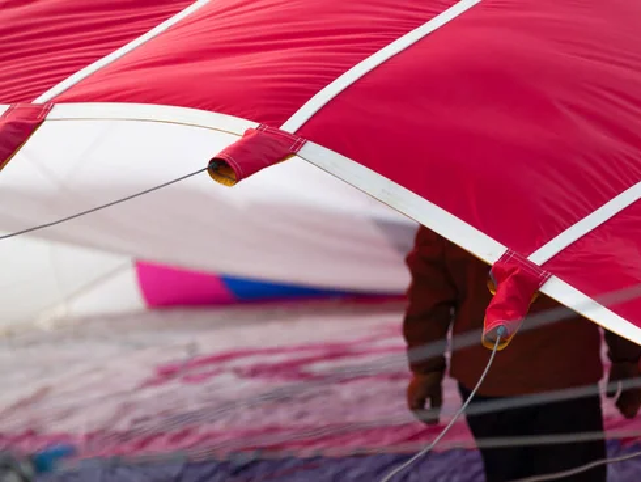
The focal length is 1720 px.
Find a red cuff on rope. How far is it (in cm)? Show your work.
Pixel: (510, 297)
Endpoints: (491, 349), (525, 258)
Apparent span = sqrt((525 - 491)**2 + (349 - 258)**2) = 97 px
Physical span ~ 20.5 cm
Depth = focal length * physical span / apparent span = 1720 * 20.5 / 97 = 363.5 cm
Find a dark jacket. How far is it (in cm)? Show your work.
Pixel: (466, 312)
Endpoints: (411, 286), (599, 377)
Apparent span = sqrt((599 - 411)**2 + (377 - 286)**2) = 209 px
Physical span ~ 54.4 cm
Depth = focal length * physical span / apparent span = 1720 * 54.4 / 209 = 447.7 cm
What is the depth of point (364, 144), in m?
3.840
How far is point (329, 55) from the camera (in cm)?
405.5
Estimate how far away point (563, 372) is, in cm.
435.7
